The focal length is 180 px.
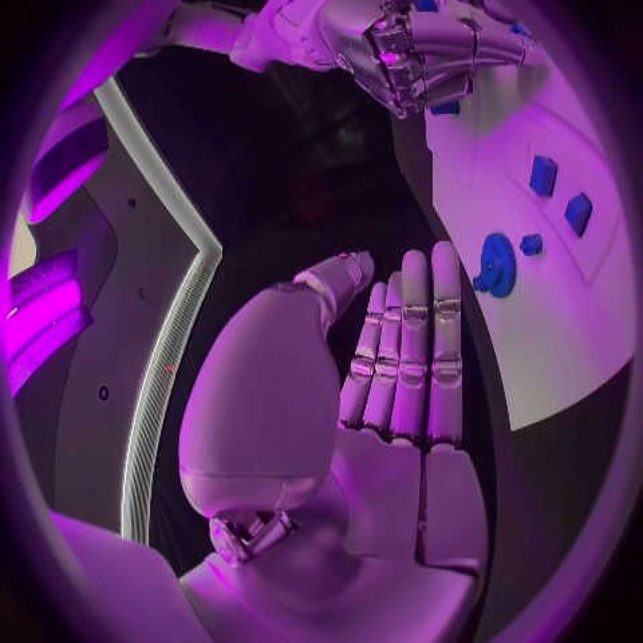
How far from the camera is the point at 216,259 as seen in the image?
4.251ft

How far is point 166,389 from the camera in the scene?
0.960 meters

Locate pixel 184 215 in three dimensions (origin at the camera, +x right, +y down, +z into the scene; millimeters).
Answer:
(-1166, -706, 1157)

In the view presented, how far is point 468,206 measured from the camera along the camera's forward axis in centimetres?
19.5

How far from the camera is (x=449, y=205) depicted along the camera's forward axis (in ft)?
0.842

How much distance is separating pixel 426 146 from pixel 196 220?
5.393 feet

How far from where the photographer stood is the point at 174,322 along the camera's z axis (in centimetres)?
104.9

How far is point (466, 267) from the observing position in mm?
252

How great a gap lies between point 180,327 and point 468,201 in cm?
153.3

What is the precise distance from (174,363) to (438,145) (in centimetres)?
156.3

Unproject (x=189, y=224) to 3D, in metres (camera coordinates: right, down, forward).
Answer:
(-1.111, -0.637, 1.183)

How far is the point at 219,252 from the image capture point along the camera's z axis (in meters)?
1.316

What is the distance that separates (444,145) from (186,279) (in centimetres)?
154.1

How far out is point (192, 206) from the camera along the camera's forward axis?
119.9 centimetres

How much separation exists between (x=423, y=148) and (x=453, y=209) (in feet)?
0.464

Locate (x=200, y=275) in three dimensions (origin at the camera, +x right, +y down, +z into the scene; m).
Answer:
(-0.957, -0.281, 1.203)

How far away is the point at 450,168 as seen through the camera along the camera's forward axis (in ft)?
0.681
